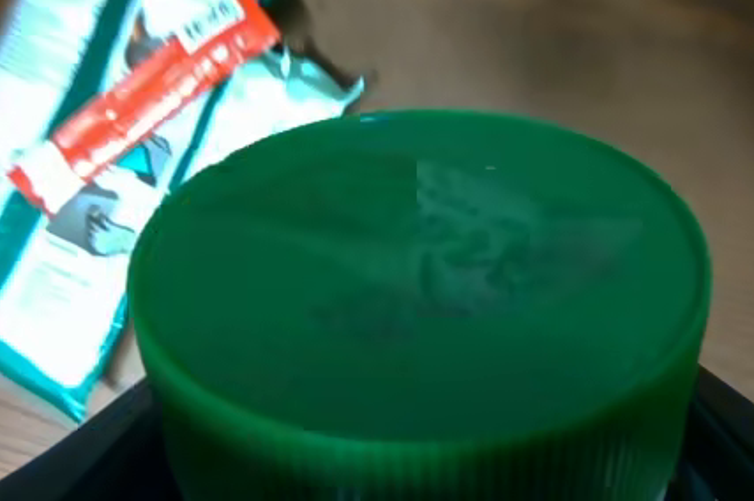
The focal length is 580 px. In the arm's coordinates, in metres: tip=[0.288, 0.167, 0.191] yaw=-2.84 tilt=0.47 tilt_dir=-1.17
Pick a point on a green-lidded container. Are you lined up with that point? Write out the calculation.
Green-lidded container: pixel (359, 274)
Going straight down, the gripper lands at: (433, 264)
Offset right in the picture ≈ -0.005 m
Offset up in the picture ≈ 0.022 m
Picture right, in the arm's axes = (cos(yaw), sin(yaw)) = (cos(-2.84), sin(-2.84)) = (-0.955, -0.297)
Picture up, in the arm's axes = (-sin(yaw), cos(yaw)) = (0.297, -0.955)
Move = offset right * picture right + offset up * picture up = -0.005 * (-0.955, -0.297) + 0.022 * (0.297, -0.955) = (0.011, -0.020) m
Target = tip + move = (0.288, 0.167) + (0.011, -0.020) = (0.299, 0.147) m
Distance to move = sqrt(0.011^2 + (-0.020)^2) = 0.023 m
Lined up (within 0.02 m)? 0.023 >= 0.02, so no
